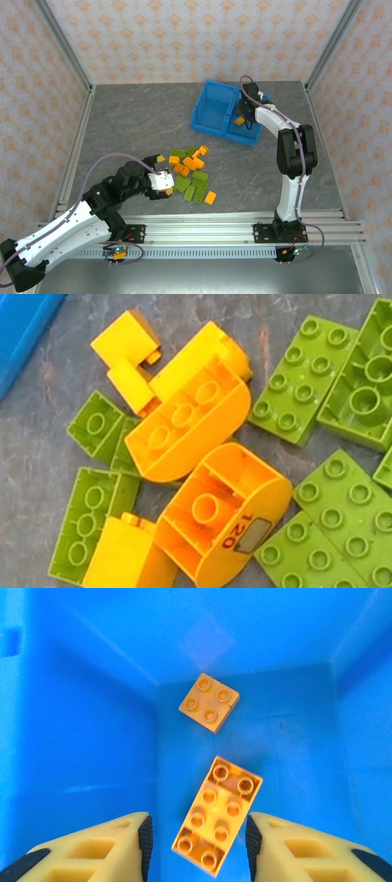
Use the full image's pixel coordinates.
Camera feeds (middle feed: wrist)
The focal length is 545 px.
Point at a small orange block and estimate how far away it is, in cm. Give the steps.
Pixel: (129, 563)
Endpoints: (95, 549), (173, 580)
Size in the image = sqrt((173 - 95)^2 + (580 - 549)^2) = 84 px
Physical size: about 4.3 cm
Depth = focal length * physical size / size in the image = 545 * 4.3 / 84 = 27.9 cm
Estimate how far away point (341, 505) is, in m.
0.239
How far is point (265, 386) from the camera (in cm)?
28.0
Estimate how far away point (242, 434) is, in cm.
28.9
